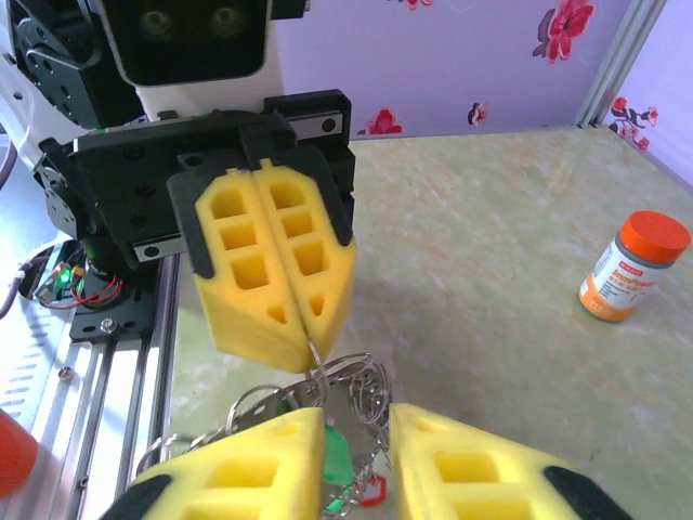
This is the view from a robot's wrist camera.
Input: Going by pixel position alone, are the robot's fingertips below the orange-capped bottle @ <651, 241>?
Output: Yes.
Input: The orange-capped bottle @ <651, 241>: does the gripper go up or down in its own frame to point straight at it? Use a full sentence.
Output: In the gripper's frame, the vertical direction toward the orange-capped bottle @ <651, 241> is down.
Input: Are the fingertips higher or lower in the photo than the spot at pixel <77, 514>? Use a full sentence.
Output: In the photo, the fingertips appear higher than the spot at pixel <77, 514>.
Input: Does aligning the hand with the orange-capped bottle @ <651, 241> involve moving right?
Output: Yes.
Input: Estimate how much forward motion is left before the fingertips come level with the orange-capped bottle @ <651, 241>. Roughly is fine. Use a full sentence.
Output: Along the gripper's pointing direction, the orange-capped bottle @ <651, 241> lies ahead of the fingertips by 27 centimetres.
